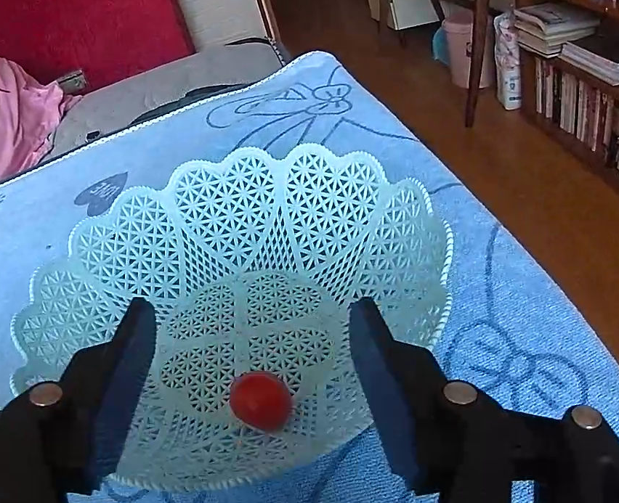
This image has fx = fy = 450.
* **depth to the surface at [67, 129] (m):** 1.7
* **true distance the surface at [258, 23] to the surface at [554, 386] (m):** 3.5
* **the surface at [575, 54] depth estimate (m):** 1.2
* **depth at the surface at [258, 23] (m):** 3.1
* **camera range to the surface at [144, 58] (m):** 2.7
